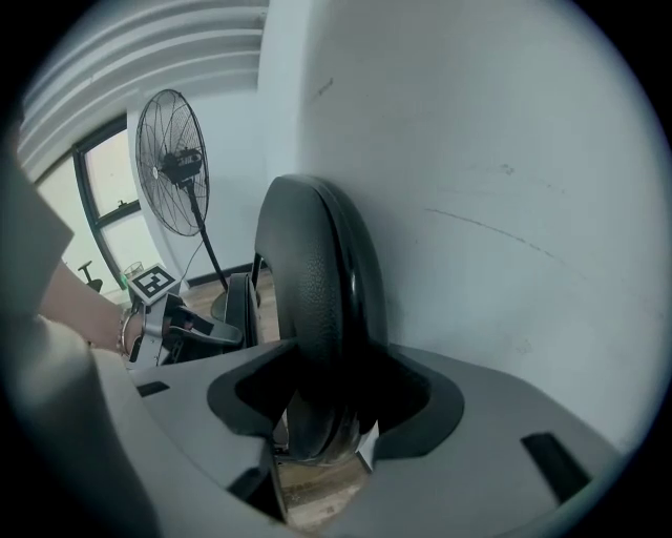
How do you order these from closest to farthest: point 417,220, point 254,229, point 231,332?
point 417,220 → point 231,332 → point 254,229

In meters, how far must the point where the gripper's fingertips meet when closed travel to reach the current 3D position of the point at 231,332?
0.181

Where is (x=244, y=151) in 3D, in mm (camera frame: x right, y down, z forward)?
(-677, -861, 932)

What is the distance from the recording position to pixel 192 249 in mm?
1136

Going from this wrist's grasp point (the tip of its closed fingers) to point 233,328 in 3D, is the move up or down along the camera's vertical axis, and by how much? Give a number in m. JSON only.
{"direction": "down", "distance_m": 0.039}

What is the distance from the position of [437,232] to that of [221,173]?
4.749 ft

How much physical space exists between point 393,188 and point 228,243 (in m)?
1.564

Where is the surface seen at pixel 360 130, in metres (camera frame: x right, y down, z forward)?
(0.016, -0.083, 0.078)

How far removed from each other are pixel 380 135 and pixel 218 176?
1409 millimetres

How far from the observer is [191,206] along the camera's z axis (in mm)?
685

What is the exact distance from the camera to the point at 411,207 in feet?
0.215

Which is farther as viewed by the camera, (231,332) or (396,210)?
(231,332)

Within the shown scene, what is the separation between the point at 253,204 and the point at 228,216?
0.790 ft

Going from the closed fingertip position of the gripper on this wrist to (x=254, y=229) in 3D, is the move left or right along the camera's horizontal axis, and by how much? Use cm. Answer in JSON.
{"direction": "left", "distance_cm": 70.9}

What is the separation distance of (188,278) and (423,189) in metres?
1.894

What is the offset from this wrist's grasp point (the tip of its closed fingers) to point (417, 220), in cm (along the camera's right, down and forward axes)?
(4.4, -7.4, -4.2)

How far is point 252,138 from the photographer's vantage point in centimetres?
90.2

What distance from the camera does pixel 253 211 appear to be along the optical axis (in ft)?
4.000

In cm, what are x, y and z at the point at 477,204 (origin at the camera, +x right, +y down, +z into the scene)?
(4.7, -2.1, 4.0)

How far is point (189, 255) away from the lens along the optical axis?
1.145 meters

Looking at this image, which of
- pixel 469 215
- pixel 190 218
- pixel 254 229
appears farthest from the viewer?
pixel 254 229

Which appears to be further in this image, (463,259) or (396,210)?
(396,210)

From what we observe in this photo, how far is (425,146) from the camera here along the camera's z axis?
49 millimetres

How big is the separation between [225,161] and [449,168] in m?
1.435

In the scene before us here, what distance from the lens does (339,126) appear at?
0.310 ft

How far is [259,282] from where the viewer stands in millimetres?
1412

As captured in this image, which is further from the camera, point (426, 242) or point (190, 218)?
point (190, 218)
